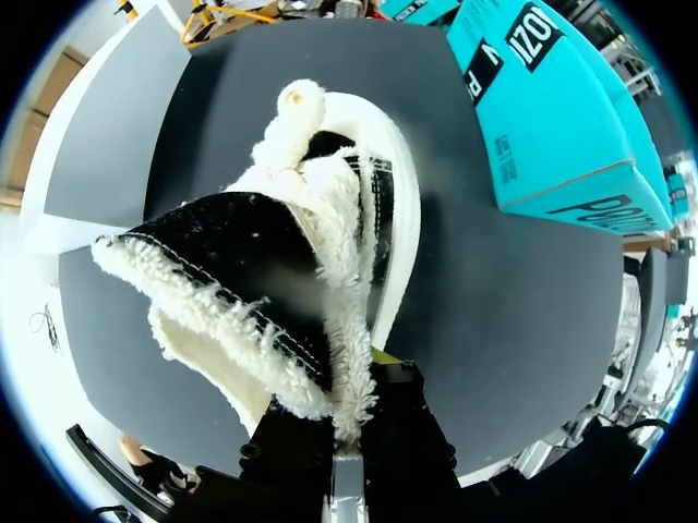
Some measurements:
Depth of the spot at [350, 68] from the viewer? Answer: 19cm
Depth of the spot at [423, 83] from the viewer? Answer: 19cm
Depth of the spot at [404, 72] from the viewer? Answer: 19cm
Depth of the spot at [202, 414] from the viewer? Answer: 18cm
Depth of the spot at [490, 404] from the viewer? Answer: 19cm
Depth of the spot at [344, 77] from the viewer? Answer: 19cm
